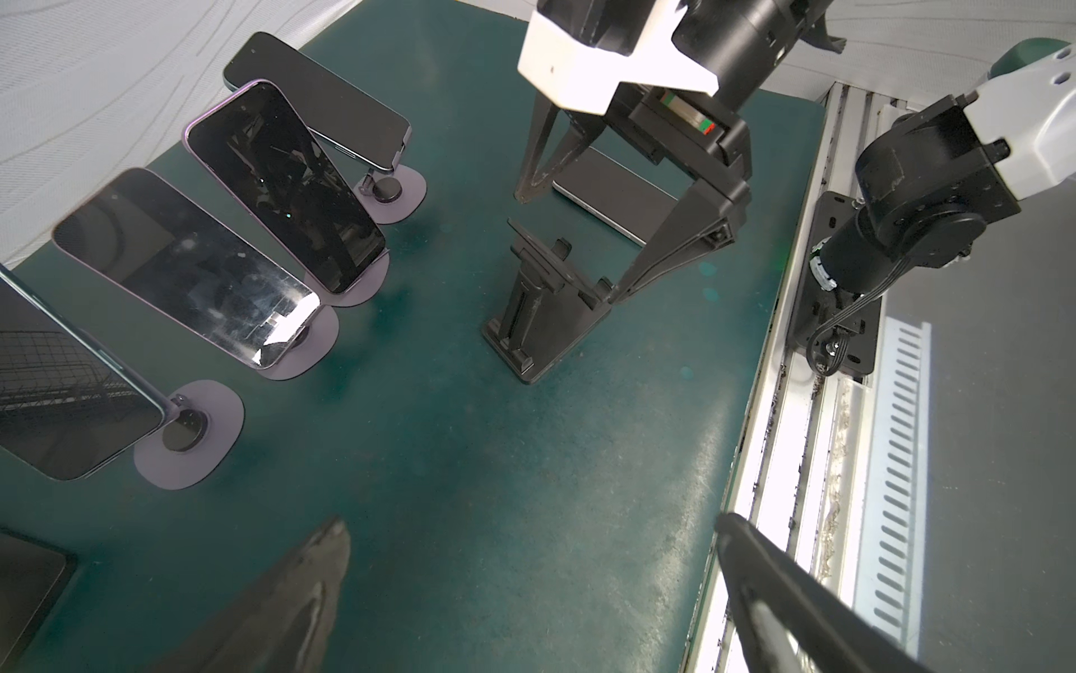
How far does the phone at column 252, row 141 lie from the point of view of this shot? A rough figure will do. I'd say 26cm.
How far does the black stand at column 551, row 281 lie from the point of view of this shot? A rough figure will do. I'd say 26cm.
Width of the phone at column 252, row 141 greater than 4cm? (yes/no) yes
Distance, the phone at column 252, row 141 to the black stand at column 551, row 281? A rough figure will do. It comes to 22cm.
